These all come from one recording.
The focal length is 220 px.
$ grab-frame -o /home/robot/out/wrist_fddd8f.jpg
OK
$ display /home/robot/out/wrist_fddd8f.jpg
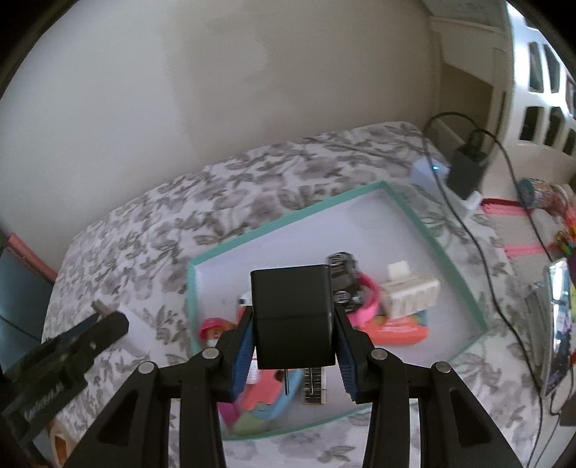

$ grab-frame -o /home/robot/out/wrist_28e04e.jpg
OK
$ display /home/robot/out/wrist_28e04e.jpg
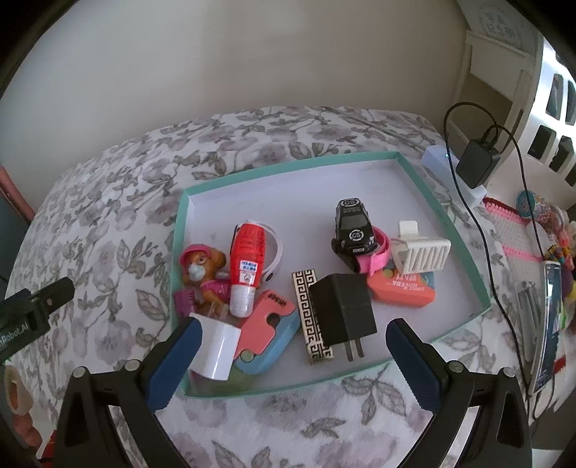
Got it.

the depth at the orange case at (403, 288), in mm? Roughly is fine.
170

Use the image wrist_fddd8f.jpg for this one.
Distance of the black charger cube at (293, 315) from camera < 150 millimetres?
Yes.

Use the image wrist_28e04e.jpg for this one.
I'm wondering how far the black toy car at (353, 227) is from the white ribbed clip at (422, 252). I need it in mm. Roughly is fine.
62

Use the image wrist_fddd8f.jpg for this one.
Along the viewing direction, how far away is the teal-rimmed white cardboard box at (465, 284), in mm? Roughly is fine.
173

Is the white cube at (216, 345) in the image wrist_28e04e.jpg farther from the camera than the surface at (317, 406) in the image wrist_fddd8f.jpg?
No.

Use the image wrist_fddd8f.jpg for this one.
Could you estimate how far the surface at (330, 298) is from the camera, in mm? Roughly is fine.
101

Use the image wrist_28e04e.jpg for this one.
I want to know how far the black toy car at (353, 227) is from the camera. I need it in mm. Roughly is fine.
173

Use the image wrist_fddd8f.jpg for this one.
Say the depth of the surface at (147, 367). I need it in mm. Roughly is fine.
62

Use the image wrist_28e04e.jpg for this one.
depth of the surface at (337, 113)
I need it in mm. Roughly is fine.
371

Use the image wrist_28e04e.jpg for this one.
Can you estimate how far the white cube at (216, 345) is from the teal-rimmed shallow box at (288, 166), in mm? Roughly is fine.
208

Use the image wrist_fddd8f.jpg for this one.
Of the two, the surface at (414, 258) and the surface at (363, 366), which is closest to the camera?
surface at (363, 366)

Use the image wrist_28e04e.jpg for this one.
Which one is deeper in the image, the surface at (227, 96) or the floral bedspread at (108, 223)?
surface at (227, 96)

